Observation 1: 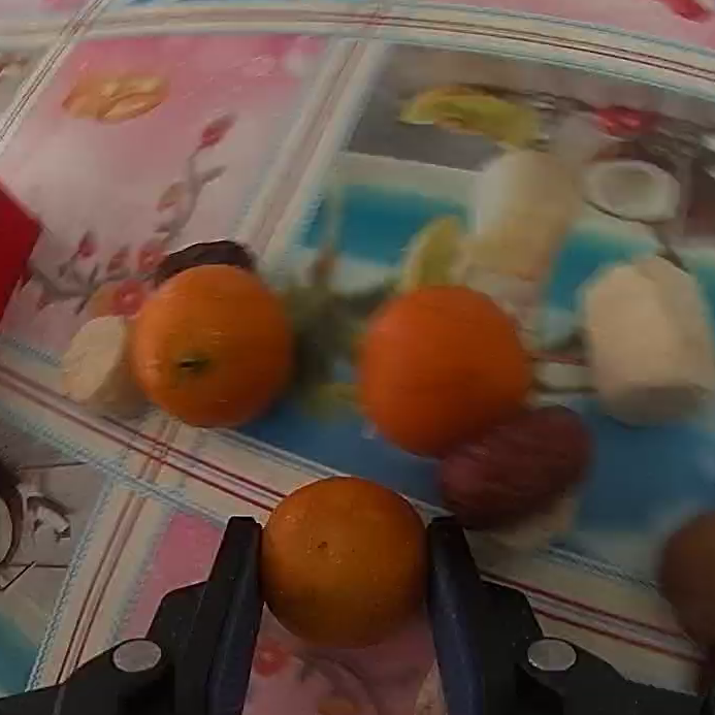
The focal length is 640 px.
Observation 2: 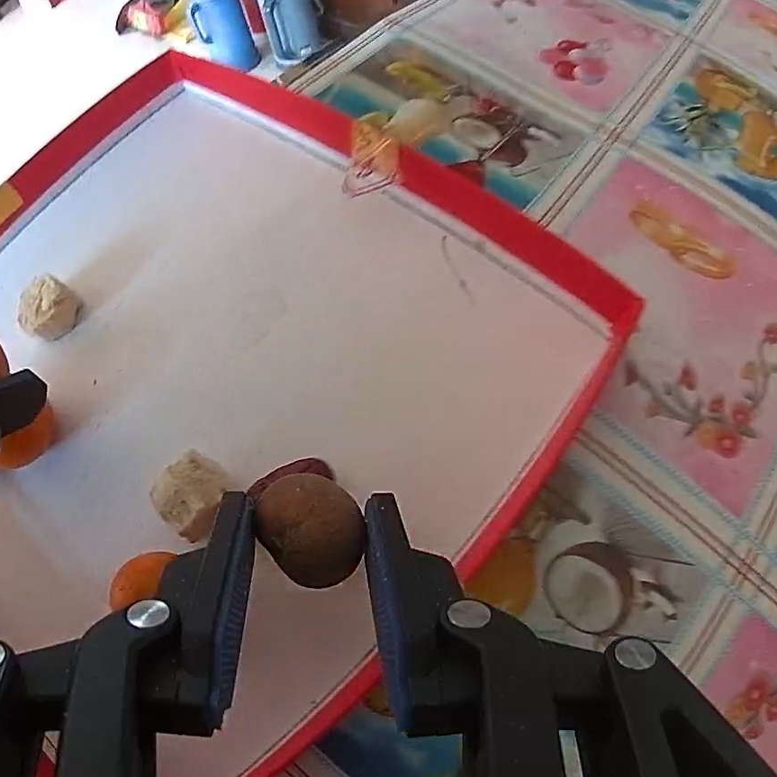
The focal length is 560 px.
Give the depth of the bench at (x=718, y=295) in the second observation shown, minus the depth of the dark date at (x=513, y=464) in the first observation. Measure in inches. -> 3.2in
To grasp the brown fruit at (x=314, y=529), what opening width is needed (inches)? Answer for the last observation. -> Around 0.9in
